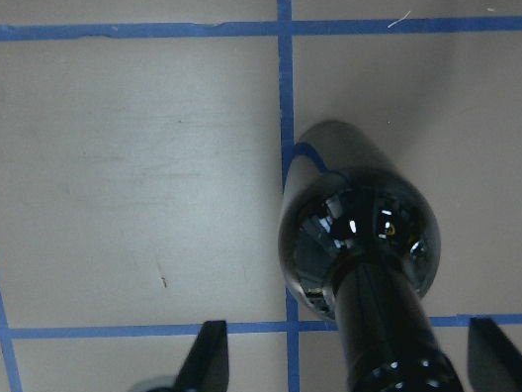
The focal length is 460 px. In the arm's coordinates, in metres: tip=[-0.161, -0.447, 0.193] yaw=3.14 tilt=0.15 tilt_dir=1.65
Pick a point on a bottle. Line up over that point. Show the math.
Bottle: at (359, 234)
Where the gripper would land: (342, 311)
Offset right in the image ≈ 0.008 m
Offset up in the image ≈ 0.027 m
Image right, in the arm's axes = (cos(yaw), sin(yaw)) = (cos(3.14), sin(3.14)) = (-1.000, 0.002)
Image up, in the arm's axes = (-sin(yaw), cos(yaw)) = (-0.002, -1.000)
Move = offset right × image right + offset up × image up = 0.008 × (-1.000, 0.002) + 0.027 × (-0.002, -1.000) = (-0.008, -0.027) m
New position = tip + move = (-0.161, -0.447) + (-0.008, -0.027) = (-0.169, -0.474) m
Length of the move = √((-0.008)² + (-0.027)²) = 0.028 m
Lined up before moving (within 0.02 m)? 0.028 ≥ 0.02, so no
